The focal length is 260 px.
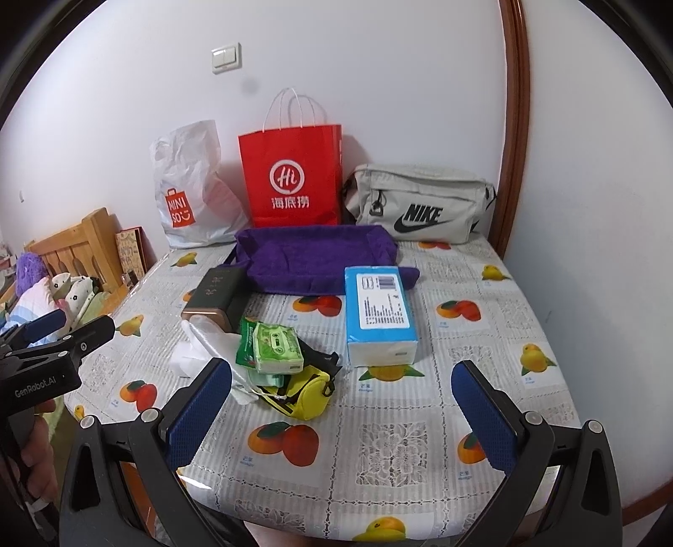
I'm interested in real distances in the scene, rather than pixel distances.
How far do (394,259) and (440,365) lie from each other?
0.252m

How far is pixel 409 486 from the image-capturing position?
0.680ft

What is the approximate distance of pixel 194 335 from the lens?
304 millimetres

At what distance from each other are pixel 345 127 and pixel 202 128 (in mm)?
362

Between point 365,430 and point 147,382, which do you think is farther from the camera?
point 147,382

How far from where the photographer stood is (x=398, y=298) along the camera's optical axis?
0.364 metres

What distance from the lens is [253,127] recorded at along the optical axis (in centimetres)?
58.9

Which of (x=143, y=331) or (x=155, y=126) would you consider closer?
(x=143, y=331)

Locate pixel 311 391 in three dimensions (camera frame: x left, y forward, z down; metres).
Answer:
(0.035, 0.274, 0.118)

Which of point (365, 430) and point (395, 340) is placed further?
point (395, 340)

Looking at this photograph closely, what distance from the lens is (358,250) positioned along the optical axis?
57.2cm

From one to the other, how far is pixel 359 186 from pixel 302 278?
28.6 centimetres

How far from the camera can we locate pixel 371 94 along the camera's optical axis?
53.2cm

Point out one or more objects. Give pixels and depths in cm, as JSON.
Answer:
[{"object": "purple cloth tray", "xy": [313, 257], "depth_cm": 55.8}, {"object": "grey Nike bag", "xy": [420, 203], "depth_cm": 56.1}, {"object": "white Miniso bag", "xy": [191, 189], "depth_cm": 49.9}, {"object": "yellow pouch", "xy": [304, 393], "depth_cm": 26.9}, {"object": "fruit-print tablecloth", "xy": [390, 446], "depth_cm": 24.6}, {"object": "dark box", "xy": [216, 297], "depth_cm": 36.7}]

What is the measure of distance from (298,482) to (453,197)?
62.6cm

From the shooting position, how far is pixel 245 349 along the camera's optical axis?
0.302 metres

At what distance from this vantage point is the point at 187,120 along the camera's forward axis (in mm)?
558

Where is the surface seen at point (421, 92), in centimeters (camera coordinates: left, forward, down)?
(-20.7, 51.6, -50.8)
